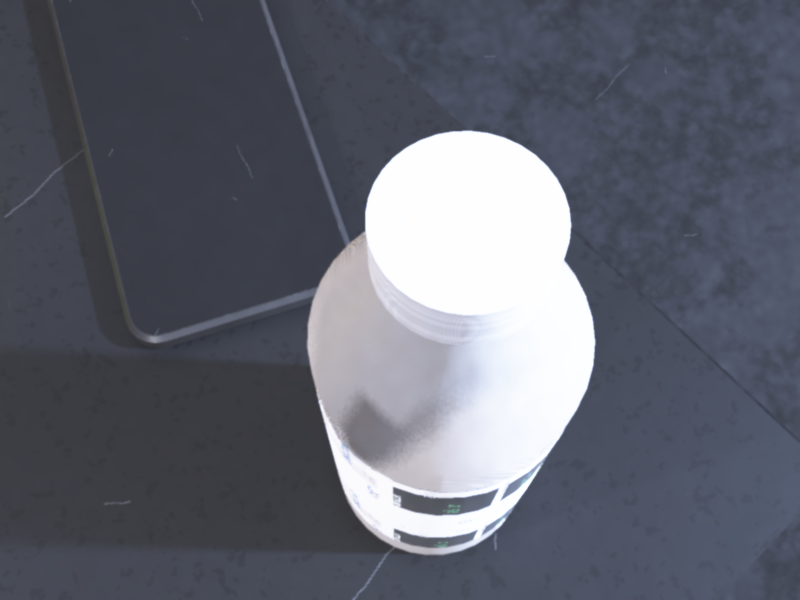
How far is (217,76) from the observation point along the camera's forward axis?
328 mm

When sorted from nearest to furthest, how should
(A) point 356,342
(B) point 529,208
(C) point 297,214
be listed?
(B) point 529,208 → (A) point 356,342 → (C) point 297,214

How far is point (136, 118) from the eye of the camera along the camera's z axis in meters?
0.322

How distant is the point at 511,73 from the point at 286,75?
802 millimetres

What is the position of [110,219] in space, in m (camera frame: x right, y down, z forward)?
(-0.094, -0.026, 0.307)

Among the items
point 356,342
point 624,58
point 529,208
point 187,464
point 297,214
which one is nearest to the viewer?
point 529,208

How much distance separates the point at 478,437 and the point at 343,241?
0.148 meters

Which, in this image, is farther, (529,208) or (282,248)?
(282,248)

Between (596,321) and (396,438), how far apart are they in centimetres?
14.9

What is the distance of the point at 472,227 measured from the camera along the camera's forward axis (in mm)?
139

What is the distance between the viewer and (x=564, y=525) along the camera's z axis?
279mm

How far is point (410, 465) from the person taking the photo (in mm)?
173

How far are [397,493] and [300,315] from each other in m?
0.115

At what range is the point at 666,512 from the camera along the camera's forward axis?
0.920 ft

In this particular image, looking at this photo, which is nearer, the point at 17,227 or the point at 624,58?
the point at 17,227

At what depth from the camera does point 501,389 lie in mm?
159

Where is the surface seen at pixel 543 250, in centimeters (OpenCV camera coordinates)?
(2.1, -0.7, 13.7)

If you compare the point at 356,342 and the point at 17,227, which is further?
the point at 17,227

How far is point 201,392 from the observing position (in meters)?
0.294

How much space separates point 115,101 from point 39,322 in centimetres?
8.0

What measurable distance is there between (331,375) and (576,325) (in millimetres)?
46

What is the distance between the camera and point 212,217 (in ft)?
1.009

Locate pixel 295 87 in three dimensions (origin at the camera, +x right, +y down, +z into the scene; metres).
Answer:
(-0.037, -0.075, 0.336)
